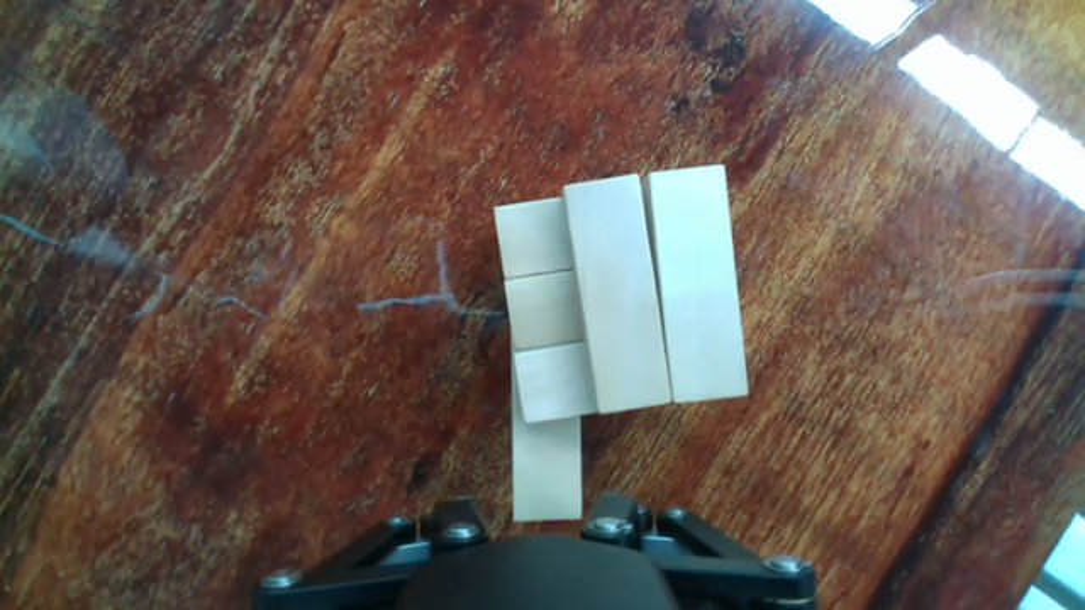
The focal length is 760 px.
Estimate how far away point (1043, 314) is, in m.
0.359
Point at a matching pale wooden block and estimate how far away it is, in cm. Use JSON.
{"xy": [687, 192], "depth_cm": 24.8}
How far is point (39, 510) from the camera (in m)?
0.342
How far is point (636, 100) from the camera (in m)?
0.350
